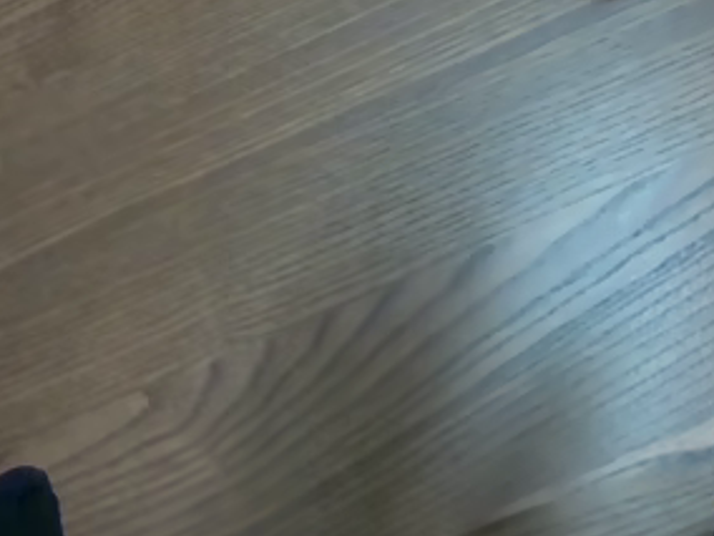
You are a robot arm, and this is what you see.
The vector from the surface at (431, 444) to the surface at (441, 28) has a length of 0.210 meters.
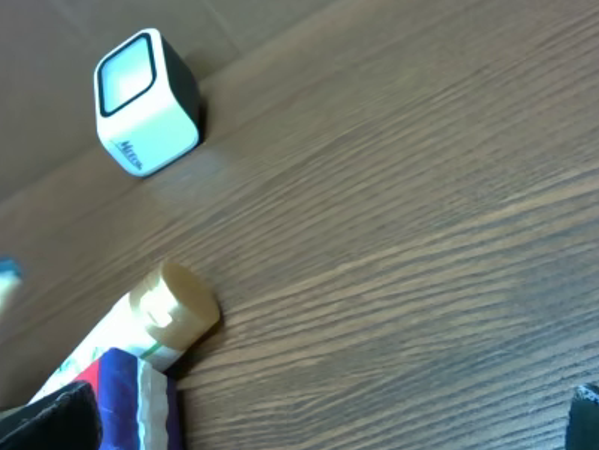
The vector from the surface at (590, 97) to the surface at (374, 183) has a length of 0.127 meters.
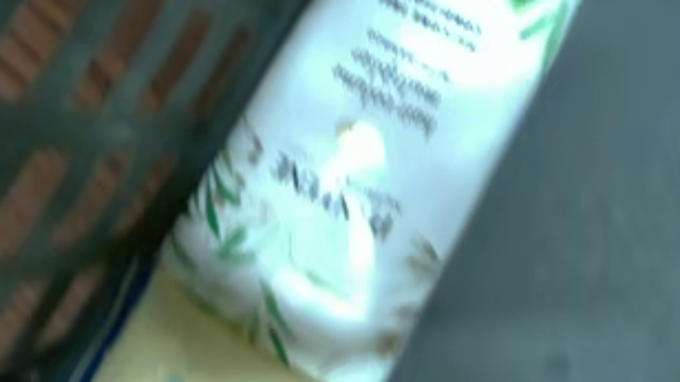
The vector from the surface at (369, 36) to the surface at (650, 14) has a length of 0.081 meters.
